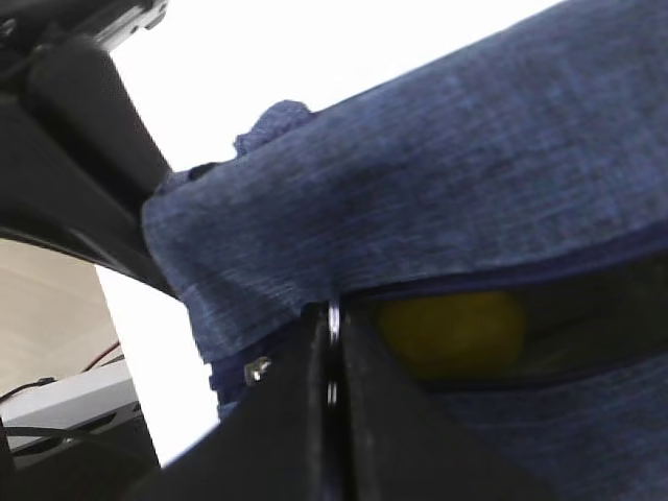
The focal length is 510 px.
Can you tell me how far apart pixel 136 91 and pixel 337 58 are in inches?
6.65

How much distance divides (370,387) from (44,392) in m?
0.78

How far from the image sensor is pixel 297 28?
15.35 inches

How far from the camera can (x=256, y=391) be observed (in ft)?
0.26

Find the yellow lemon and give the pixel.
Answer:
(454, 329)

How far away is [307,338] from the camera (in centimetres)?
9.7

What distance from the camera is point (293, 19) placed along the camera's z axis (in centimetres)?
39.4

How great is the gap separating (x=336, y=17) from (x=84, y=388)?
647 mm

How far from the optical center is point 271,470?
0.198 ft

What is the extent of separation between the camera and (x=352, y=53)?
0.37m

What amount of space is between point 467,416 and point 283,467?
81 millimetres

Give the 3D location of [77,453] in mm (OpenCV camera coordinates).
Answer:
(-280, 242, 560)

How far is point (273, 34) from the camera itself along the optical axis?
39.5 cm

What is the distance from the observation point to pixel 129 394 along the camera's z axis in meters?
0.78

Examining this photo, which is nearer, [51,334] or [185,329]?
[185,329]

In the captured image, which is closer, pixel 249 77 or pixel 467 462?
pixel 467 462

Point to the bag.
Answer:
(438, 199)

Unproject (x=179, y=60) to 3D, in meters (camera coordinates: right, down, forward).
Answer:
(-0.125, -0.137, 0.411)

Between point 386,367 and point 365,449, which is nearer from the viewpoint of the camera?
point 365,449
